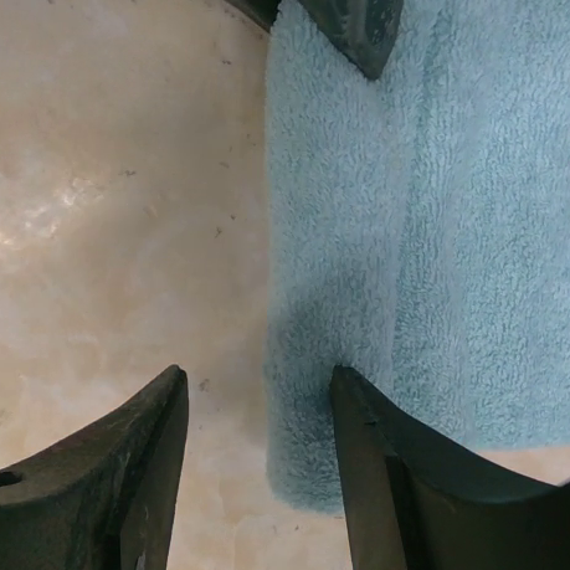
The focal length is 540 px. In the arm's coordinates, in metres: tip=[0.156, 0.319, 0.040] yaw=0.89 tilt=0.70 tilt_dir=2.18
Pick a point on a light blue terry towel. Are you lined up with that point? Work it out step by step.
Light blue terry towel: at (538, 193)
Spot straight below the gripper: (244, 347)
Offset right in the image ≈ 0.091 m
Offset up in the image ≈ 0.050 m
Image right, in the arm's axes = (cos(yaw), sin(yaw)) = (cos(0.89), sin(0.89)) = (0.629, 0.777)
Image up, in the arm's axes = (-sin(yaw), cos(yaw)) = (-0.777, 0.629)
Move = offset right × image right + offset up × image up = 0.091 × (0.629, 0.777) + 0.050 × (-0.777, 0.629) = (0.018, 0.102) m
Target = tip + move = (0.156, 0.319) + (0.018, 0.102) = (0.174, 0.421) m
Distance to move = √(0.018² + 0.102²) = 0.104 m
Lined up (within 0.02 m)? 0.104 ≥ 0.02, so no
